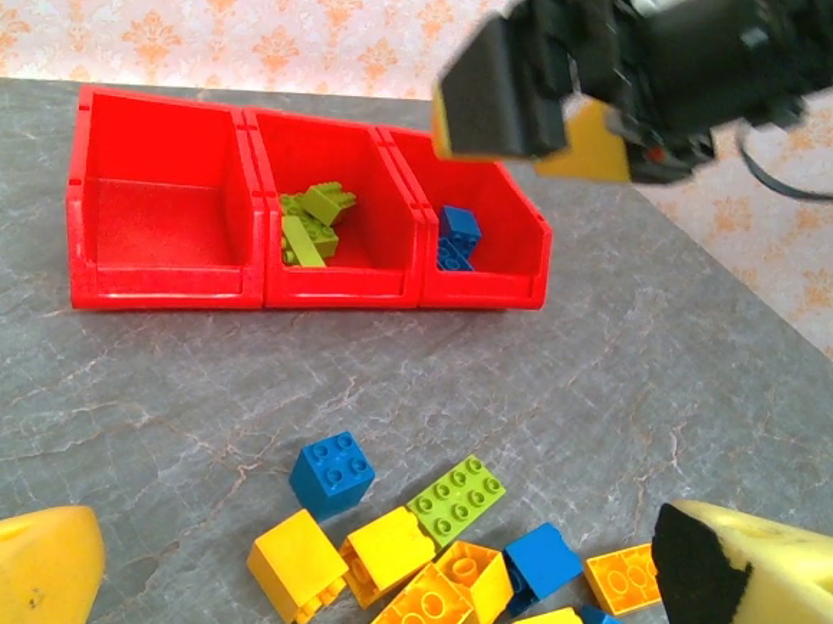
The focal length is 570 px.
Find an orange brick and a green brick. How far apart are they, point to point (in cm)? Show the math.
Orange brick: pixel (621, 577), depth ≈ 33.4 cm
Green brick: pixel (461, 495), depth ≈ 34.2 cm
Gap across the image ≈ 10.5 cm
Depth gap = 34.2 - 33.4 = 0.8 cm
Total distance = sqrt(gap across the image^2 + depth gap^2) = sqrt(10.5^2 + 0.8^2) = 10.5 cm
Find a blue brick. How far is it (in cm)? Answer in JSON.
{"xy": [333, 474], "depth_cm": 30.7}
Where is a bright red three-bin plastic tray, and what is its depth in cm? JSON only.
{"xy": [177, 180], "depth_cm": 48.4}
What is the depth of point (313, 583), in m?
0.27
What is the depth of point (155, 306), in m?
0.37
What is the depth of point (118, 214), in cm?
44.5
